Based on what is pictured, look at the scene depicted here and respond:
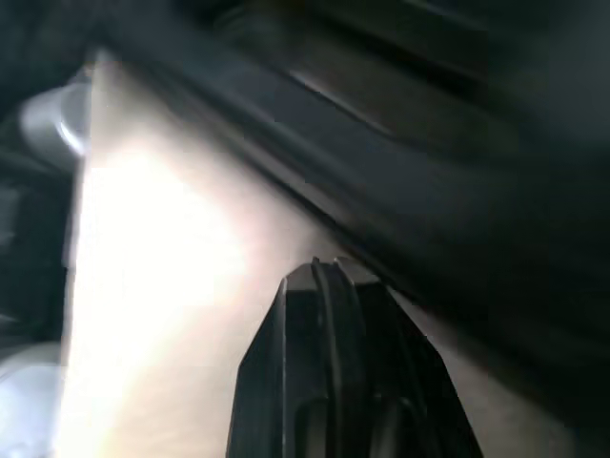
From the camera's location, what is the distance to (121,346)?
10.4 cm

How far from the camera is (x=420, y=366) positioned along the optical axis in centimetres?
6.2

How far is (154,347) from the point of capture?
10.3 cm

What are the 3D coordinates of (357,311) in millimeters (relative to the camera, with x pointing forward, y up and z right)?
(68, -15, 10)

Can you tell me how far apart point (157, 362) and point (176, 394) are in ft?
0.036

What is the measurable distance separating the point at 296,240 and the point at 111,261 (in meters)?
0.060

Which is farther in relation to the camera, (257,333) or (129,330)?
(129,330)

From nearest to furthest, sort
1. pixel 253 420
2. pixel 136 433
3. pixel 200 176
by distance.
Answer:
pixel 253 420, pixel 136 433, pixel 200 176

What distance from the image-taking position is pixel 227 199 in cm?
11.3

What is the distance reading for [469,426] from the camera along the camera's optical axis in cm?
5.7

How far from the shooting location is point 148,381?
0.099 meters

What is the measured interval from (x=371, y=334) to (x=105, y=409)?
3.06 inches

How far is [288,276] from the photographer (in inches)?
3.08

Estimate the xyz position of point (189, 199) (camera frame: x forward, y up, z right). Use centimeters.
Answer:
(11.7, 0.9, -3.6)

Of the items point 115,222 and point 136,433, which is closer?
point 136,433

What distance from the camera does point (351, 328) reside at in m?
0.066

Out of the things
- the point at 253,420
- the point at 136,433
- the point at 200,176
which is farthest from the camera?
the point at 200,176

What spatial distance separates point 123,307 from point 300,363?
0.240 feet

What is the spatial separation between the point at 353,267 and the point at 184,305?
55 millimetres

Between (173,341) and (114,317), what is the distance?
0.020 metres

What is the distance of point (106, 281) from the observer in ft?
0.369

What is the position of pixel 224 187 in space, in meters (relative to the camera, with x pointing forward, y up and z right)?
(0.113, 0.013, -0.024)

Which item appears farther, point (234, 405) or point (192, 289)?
point (192, 289)
